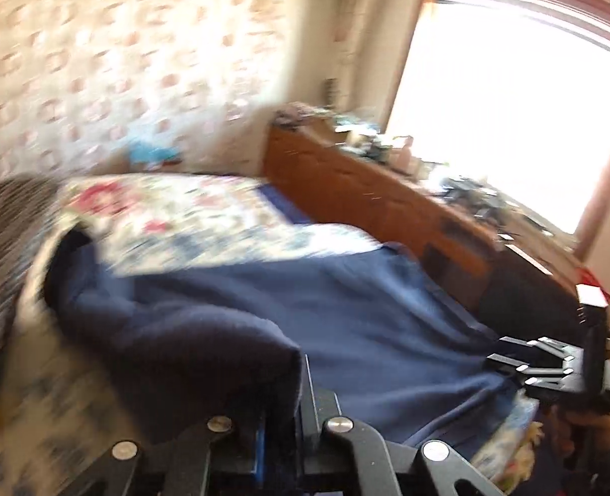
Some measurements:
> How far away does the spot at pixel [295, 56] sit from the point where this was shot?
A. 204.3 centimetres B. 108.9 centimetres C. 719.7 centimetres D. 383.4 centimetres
A
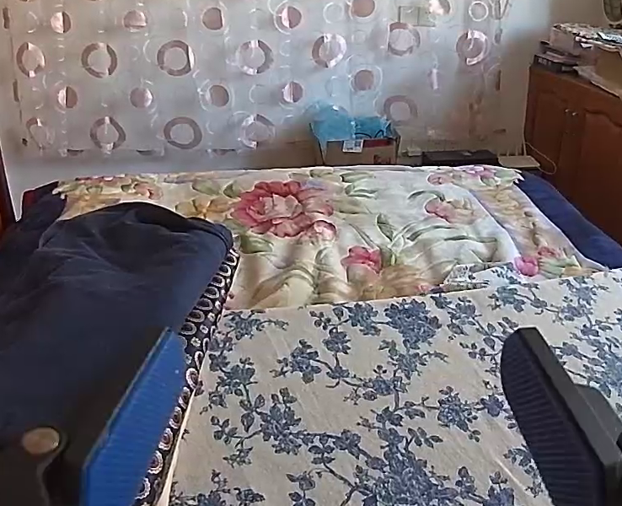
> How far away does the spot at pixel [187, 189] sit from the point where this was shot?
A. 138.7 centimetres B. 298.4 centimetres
A
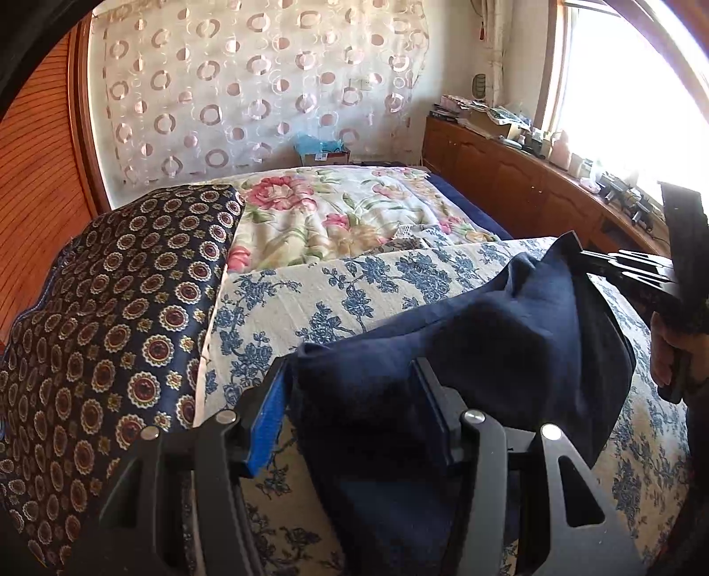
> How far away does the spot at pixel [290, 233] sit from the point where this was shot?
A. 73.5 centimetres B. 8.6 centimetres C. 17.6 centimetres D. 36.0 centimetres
A
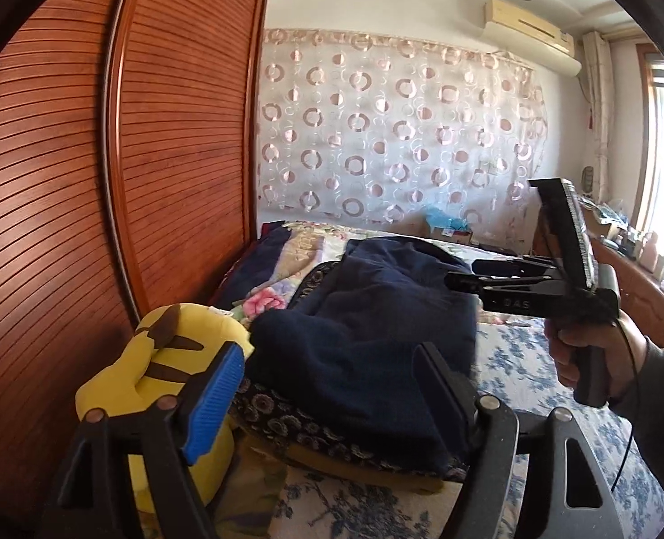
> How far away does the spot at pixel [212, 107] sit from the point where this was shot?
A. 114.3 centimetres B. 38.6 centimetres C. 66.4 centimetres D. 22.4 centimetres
C
